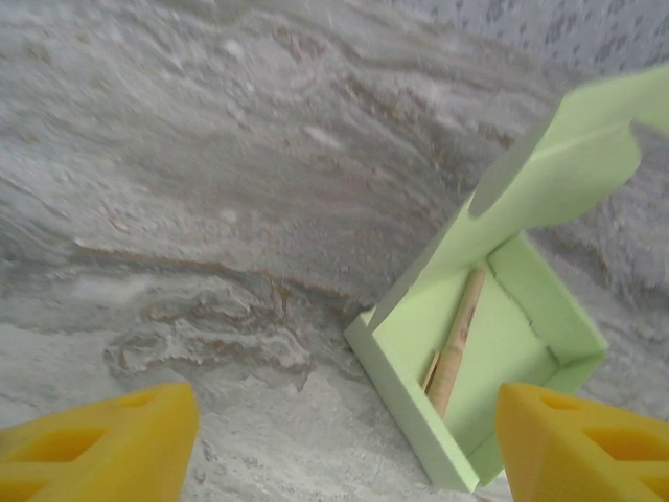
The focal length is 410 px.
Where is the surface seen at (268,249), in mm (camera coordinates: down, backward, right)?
(-1, -262, -46)

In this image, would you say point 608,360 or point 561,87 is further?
point 561,87

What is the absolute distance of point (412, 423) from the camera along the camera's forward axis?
219mm

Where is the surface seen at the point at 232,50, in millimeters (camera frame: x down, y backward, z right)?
(-170, -344, -90)

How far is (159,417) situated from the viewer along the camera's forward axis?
0.251 ft

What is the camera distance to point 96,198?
23.5 cm

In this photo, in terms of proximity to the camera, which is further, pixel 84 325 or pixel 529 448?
pixel 84 325

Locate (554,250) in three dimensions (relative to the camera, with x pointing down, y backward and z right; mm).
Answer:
(-1, -380, 200)

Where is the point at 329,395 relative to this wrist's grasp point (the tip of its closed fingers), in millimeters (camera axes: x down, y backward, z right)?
(46, -138, -7)

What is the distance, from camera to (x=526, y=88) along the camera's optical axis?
0.532 metres

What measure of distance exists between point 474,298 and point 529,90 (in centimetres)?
37.1

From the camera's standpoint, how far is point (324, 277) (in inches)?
10.57

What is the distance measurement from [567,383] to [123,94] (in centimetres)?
36.4

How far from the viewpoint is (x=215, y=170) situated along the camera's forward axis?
0.907ft

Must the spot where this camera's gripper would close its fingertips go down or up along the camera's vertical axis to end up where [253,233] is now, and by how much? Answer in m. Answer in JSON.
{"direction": "up", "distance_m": 0.047}

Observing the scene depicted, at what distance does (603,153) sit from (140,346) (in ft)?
0.841

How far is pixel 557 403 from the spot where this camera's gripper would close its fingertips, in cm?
4.4

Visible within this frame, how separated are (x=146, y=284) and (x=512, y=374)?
0.247m

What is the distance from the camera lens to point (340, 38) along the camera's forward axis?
418mm

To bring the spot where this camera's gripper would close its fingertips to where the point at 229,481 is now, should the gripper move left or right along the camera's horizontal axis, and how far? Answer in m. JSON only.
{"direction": "left", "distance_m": 0.053}

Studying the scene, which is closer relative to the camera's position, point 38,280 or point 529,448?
point 529,448

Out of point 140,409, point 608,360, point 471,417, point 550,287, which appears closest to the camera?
point 140,409

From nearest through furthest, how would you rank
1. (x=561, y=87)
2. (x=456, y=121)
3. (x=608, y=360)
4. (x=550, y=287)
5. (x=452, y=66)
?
(x=550, y=287), (x=608, y=360), (x=456, y=121), (x=452, y=66), (x=561, y=87)

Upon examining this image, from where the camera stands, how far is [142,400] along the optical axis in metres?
0.080

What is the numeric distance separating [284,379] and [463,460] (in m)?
0.100

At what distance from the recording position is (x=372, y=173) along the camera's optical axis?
1.101 ft
